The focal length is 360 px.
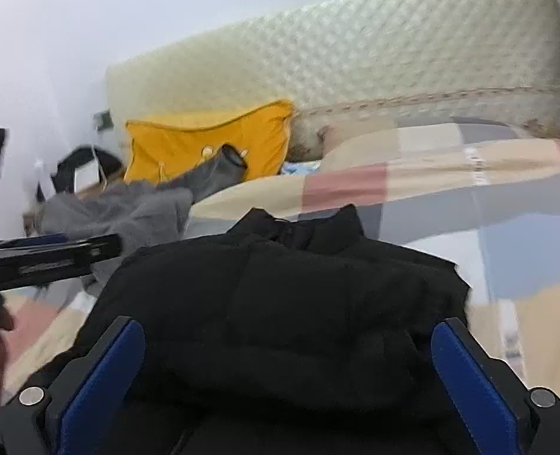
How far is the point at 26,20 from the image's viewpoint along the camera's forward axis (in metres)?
1.285

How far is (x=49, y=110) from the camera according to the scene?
1.533 metres

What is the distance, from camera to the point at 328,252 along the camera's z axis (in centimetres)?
52.8

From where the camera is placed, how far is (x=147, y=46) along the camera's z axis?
129.0 cm

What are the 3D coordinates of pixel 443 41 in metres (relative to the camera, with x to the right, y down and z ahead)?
(0.504, -0.572, 0.932)

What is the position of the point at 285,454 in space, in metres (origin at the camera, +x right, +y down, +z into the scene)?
(0.004, 0.196, 0.269)

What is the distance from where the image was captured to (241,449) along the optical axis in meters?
0.274

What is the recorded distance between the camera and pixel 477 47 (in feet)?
2.970

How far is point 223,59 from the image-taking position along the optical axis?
1158mm

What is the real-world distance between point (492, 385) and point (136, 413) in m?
0.358

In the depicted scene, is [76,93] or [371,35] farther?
[76,93]

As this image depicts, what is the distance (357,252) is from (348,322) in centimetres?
21.3

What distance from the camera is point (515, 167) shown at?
67.9 cm

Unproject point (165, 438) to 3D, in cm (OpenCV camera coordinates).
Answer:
(-10.8, 20.1, 29.1)

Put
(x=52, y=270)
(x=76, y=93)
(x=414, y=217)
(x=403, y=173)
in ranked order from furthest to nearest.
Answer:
(x=76, y=93)
(x=403, y=173)
(x=414, y=217)
(x=52, y=270)

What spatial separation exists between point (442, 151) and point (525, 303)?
1.623 ft

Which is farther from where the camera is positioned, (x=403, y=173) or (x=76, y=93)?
(x=76, y=93)

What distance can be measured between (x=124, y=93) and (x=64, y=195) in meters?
0.574

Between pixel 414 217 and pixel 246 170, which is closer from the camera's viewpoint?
pixel 414 217

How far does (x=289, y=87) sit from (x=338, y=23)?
0.894 ft

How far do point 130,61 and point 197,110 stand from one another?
38.0 cm

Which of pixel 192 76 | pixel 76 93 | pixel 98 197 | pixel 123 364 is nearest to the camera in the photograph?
pixel 123 364

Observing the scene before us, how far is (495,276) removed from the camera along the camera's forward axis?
459 mm
